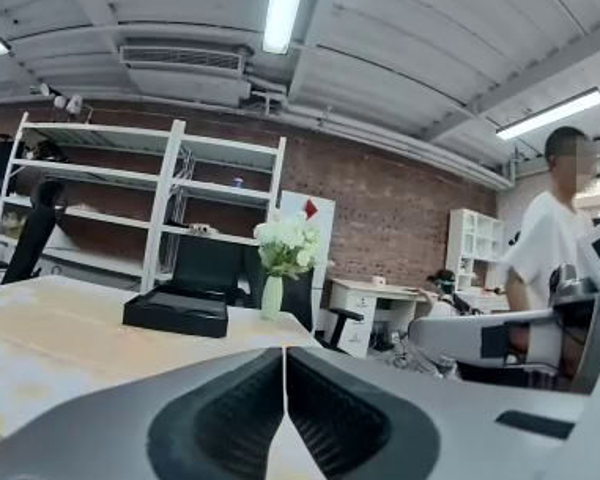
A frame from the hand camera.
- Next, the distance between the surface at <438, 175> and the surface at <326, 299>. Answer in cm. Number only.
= 248.0
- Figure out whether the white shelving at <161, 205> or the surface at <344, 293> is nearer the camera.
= white shelving at <161, 205>
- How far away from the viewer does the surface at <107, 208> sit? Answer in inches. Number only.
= 87.1
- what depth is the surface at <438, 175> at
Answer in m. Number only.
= 3.262
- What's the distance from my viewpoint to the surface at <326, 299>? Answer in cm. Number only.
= 275.1
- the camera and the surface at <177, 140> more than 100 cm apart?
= Yes.
